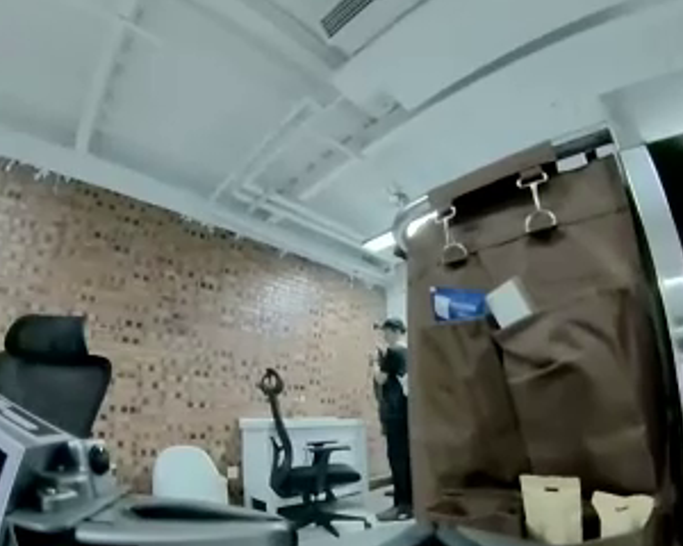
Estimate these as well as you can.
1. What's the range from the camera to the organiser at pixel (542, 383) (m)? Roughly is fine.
0.22 m
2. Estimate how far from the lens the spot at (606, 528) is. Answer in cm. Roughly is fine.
16 cm
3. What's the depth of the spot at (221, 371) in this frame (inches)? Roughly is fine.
107 in
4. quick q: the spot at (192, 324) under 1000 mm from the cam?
nope
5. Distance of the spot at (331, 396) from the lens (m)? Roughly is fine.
3.21 m
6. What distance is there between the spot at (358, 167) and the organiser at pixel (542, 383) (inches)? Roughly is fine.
108 in
